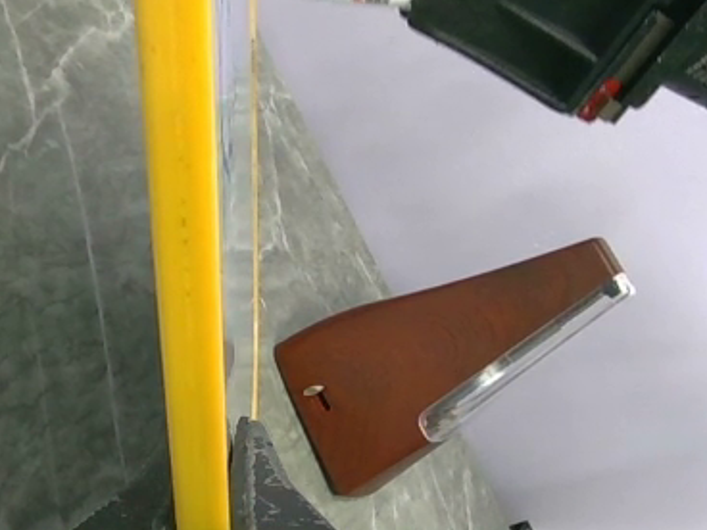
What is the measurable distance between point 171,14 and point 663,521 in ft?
2.489

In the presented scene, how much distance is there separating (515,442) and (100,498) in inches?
21.02

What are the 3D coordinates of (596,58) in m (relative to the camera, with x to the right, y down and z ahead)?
(0.097, -0.082, 0.329)

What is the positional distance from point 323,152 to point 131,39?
0.308 metres

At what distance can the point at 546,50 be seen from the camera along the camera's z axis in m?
0.331

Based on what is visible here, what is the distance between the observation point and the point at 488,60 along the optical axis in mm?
333

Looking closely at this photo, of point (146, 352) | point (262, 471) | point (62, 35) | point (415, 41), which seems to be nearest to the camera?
point (262, 471)

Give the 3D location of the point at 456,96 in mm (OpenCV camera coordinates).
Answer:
(95, -157, 753)

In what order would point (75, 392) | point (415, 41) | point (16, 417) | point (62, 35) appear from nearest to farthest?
1. point (16, 417)
2. point (75, 392)
3. point (62, 35)
4. point (415, 41)

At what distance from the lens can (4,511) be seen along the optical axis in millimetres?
247

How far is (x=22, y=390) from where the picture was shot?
0.283 meters

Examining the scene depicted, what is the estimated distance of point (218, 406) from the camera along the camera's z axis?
7.7 centimetres

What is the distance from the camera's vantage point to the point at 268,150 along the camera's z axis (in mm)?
644

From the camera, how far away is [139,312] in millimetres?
376

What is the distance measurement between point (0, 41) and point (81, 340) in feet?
0.577

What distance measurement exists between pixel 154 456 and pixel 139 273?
10.6 centimetres

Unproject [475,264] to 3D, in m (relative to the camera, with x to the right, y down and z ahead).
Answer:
(0.116, 0.001, 0.754)

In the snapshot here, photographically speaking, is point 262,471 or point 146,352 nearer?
point 262,471

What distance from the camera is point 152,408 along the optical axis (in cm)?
34.8

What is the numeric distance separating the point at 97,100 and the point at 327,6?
1.332 ft

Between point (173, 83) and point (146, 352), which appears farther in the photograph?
point (146, 352)

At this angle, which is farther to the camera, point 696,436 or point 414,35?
point 414,35

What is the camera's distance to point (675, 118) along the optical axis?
27.22 inches
